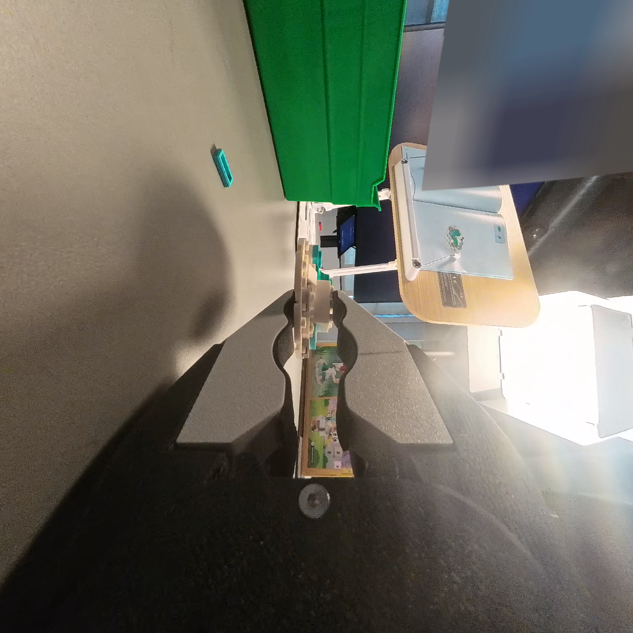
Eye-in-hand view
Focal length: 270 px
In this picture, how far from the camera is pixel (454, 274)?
Somewhere near 40.9 cm.
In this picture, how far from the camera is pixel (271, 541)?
Somewhere near 4.5 cm.
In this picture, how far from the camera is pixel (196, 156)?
Somewhere near 11.4 cm.
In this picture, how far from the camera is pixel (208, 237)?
Somewhere near 12.4 cm.
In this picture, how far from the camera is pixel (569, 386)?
Somewhere near 39.1 cm.
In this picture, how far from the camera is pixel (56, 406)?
Somewhere near 5.8 cm.
